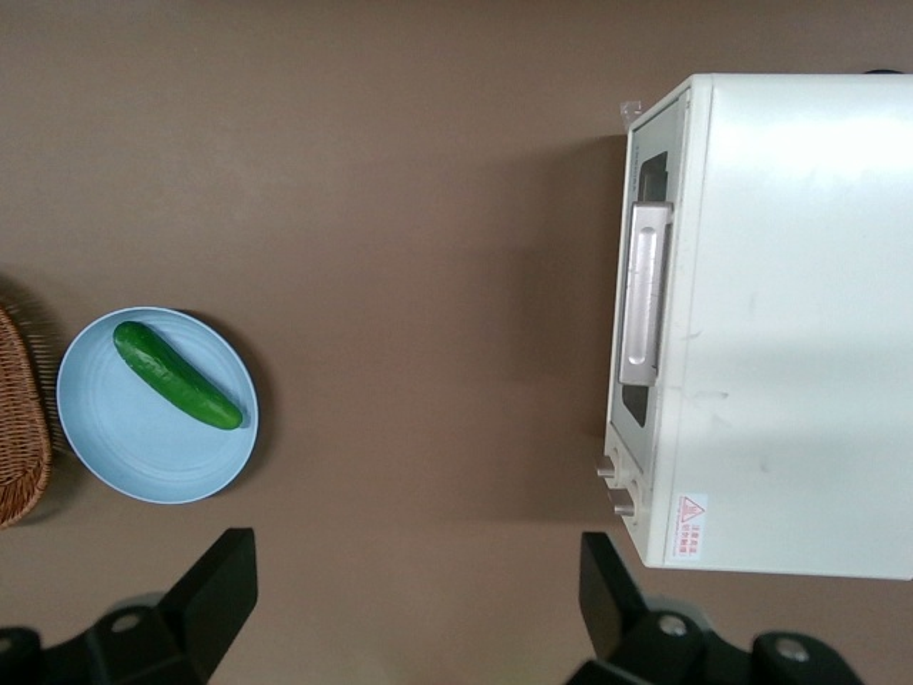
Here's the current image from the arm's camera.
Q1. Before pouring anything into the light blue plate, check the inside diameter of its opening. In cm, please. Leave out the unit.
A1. 21.1

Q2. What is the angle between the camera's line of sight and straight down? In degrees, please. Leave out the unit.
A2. 11

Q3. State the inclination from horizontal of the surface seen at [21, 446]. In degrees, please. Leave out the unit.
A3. 4

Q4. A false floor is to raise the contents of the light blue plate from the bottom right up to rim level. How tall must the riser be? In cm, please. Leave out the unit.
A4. 1.4

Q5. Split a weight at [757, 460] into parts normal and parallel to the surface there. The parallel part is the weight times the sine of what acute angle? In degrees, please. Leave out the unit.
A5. 1

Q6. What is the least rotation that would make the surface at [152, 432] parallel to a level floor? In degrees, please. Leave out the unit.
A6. 0

